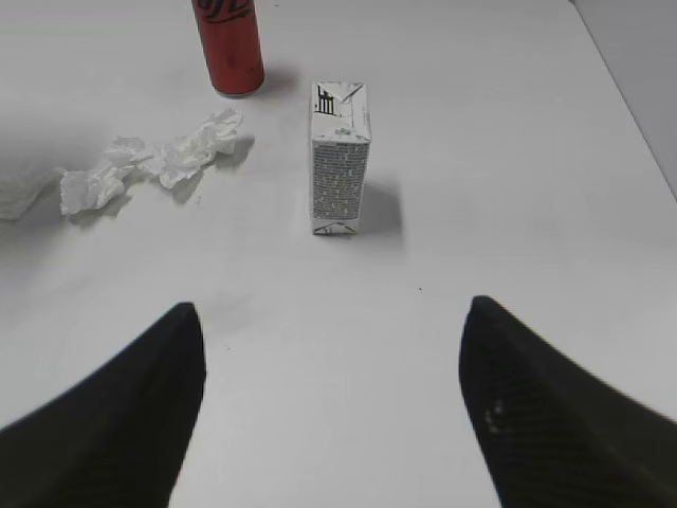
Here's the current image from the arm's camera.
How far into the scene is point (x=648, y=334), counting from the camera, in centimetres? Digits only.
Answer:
37.0
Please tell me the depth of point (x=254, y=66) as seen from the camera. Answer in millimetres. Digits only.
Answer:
512
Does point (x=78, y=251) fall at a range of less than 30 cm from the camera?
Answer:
No
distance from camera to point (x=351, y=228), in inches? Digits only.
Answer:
16.3
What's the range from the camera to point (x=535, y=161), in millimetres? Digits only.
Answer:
475
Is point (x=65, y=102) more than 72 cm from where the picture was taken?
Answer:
No
